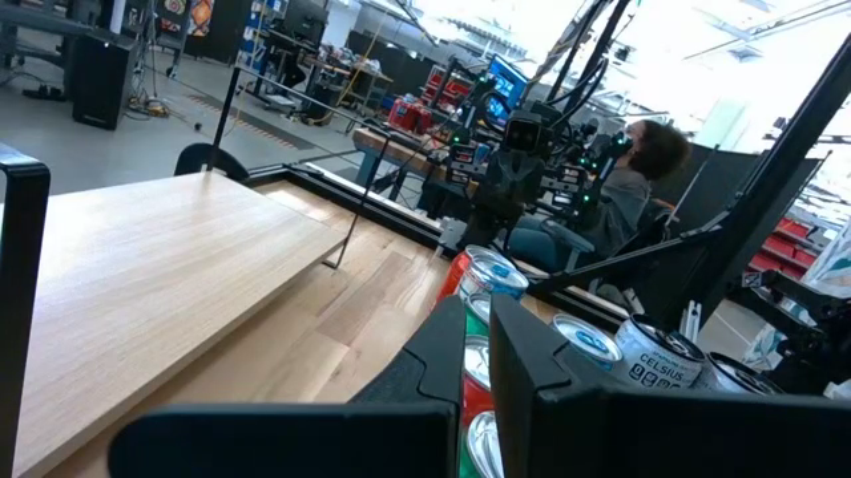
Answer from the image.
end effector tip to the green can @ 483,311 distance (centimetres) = 2
